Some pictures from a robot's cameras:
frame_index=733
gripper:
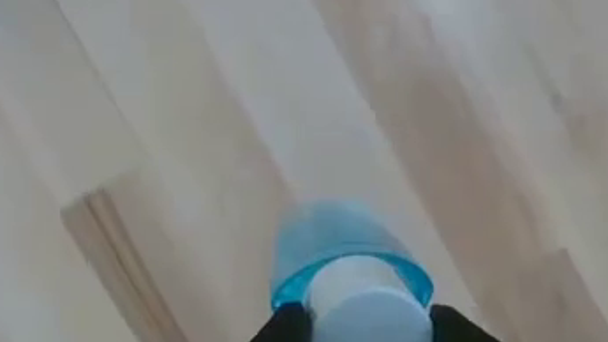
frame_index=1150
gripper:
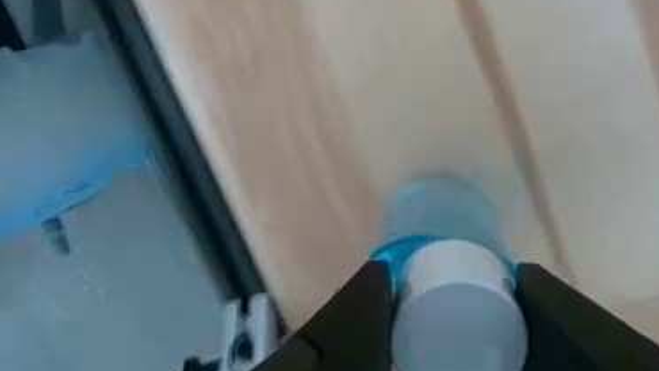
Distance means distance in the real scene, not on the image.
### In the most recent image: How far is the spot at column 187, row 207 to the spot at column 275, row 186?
35 mm.

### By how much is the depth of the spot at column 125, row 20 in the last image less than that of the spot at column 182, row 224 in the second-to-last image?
35 mm.

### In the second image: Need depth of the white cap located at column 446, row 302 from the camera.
88 mm.

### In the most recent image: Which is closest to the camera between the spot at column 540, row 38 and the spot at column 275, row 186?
The spot at column 540, row 38.

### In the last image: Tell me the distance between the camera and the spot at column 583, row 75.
152 mm.

